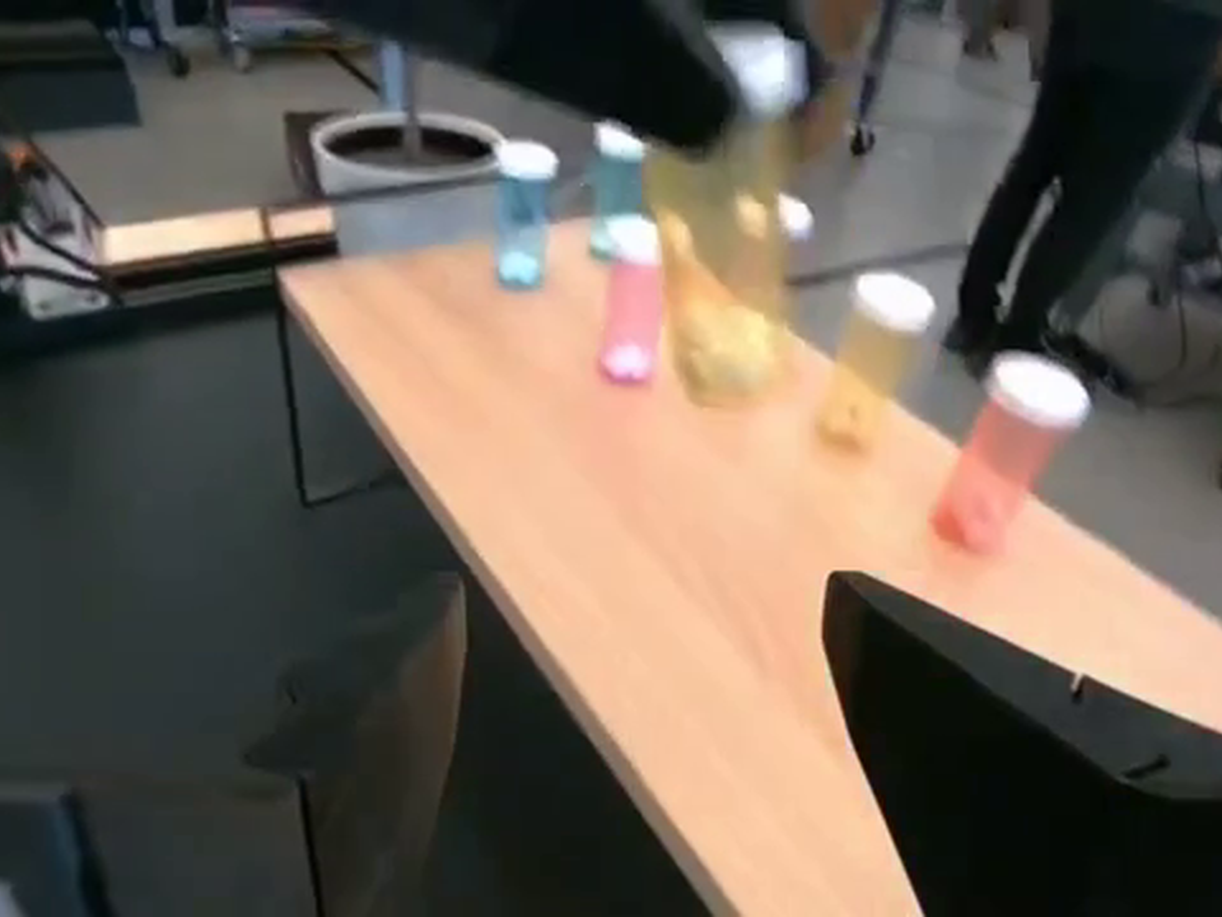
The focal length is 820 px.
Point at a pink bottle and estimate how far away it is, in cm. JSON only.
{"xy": [1004, 447], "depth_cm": 25.7}
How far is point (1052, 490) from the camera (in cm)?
192.2
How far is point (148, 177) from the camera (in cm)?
279.6
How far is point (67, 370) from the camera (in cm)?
55.8
